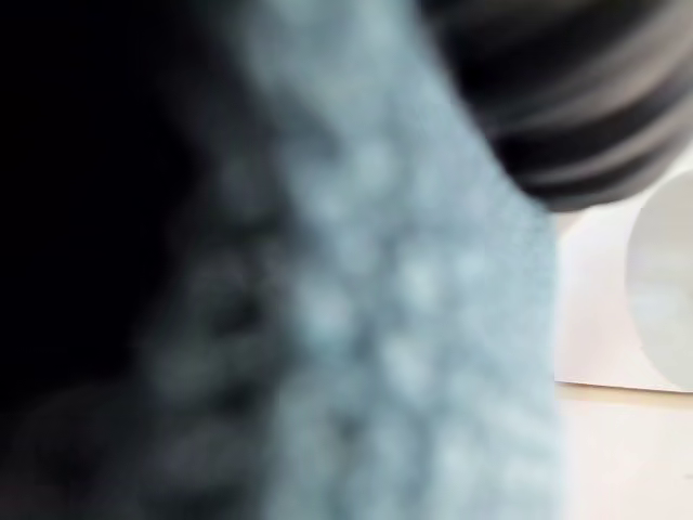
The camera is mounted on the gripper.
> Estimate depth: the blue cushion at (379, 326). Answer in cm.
6.2 cm.
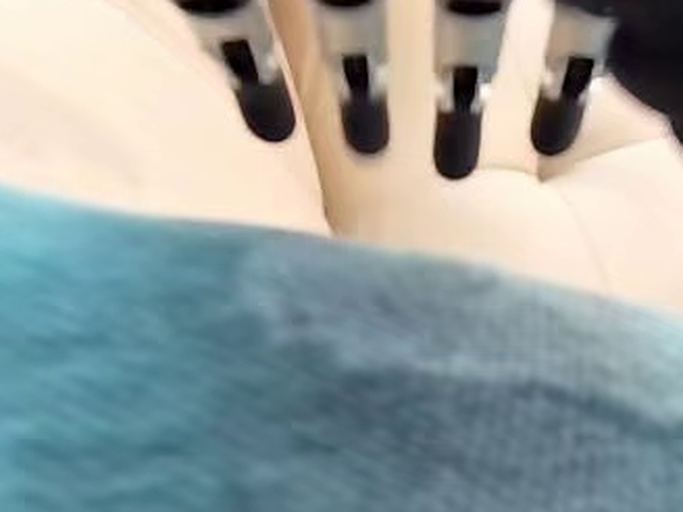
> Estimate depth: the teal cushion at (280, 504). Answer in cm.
7.2 cm.
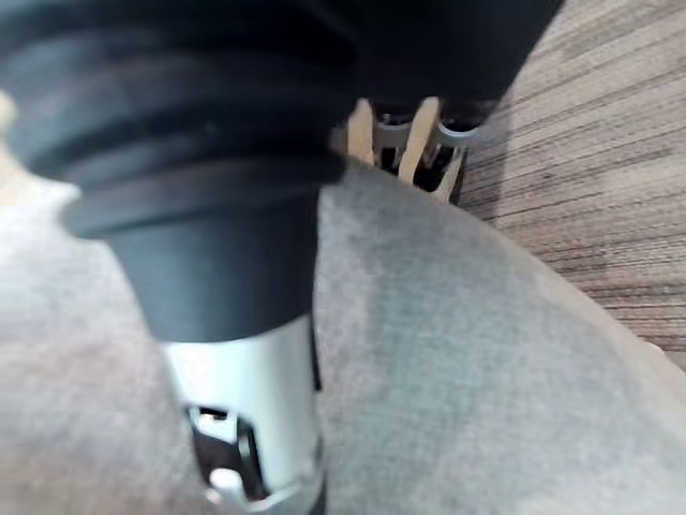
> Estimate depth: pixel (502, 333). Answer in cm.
10.6 cm.
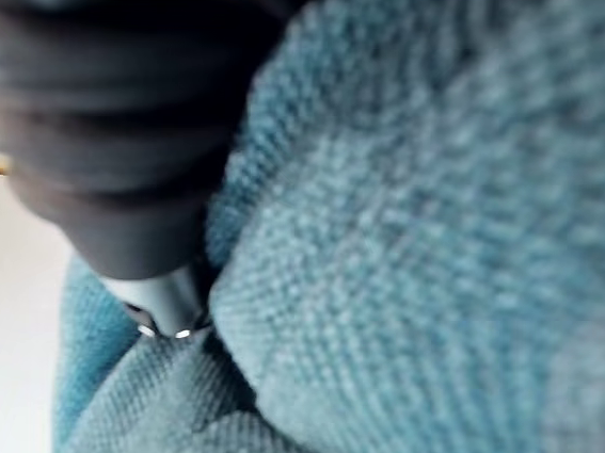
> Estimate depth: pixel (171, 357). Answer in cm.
7.6 cm.
